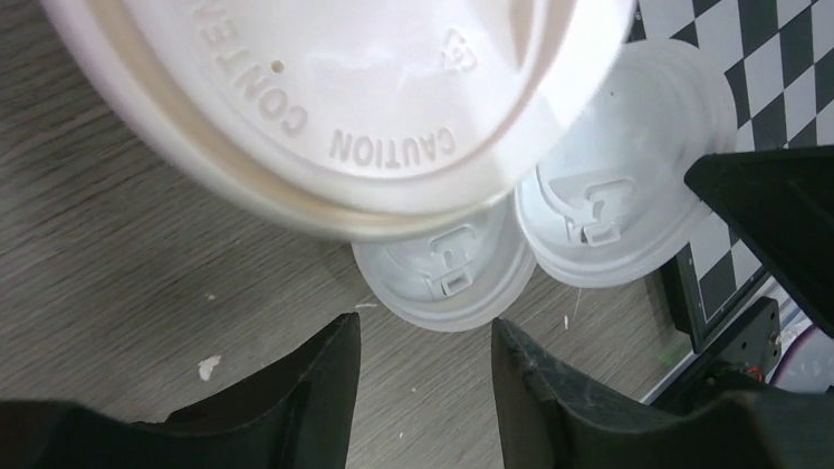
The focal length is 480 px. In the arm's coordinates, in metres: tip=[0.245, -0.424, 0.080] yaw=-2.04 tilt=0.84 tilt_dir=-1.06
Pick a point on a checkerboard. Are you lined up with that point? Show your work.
Checkerboard: pixel (808, 53)
Spot straight below the gripper: (348, 286)
Error right in the picture ≈ 0.296 m
Error up in the picture ≈ 0.120 m
Picture right, in the arm's axes = (cos(yaw), sin(yaw)) = (cos(-2.04), sin(-2.04)) = (-0.452, -0.892)
Picture up, in the arm's axes = (-sin(yaw), cos(yaw)) = (0.892, -0.452)
Move = error right × picture right + error up × picture up = 0.296 × (-0.452, -0.892) + 0.120 × (0.892, -0.452) = (-0.027, -0.318) m
Target = tip + move = (0.245, -0.424) + (-0.027, -0.318) = (0.218, -0.742) m
Length of the move = √((-0.027)² + (-0.318)²) = 0.319 m
Lined up (within 0.02 m)? 0.319 ≥ 0.02, so no
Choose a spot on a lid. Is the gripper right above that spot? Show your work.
Lid: pixel (611, 212)
Spot straight below the gripper: (348, 286)
Error right in the picture ≈ 0.090 m
Error up in the picture ≈ 0.031 m
Picture right, in the arm's axes = (cos(yaw), sin(yaw)) = (cos(-2.04), sin(-2.04)) = (-0.452, -0.892)
Picture up, in the arm's axes = (-sin(yaw), cos(yaw)) = (0.892, -0.452)
Move = error right × picture right + error up × picture up = 0.090 × (-0.452, -0.892) + 0.031 × (0.892, -0.452) = (-0.013, -0.094) m
Target = tip + move = (0.245, -0.424) + (-0.013, -0.094) = (0.232, -0.518) m
Length of the move = √((-0.013)² + (-0.094)²) = 0.095 m
Lined up (within 0.02 m)? 0.095 ≥ 0.02, so no
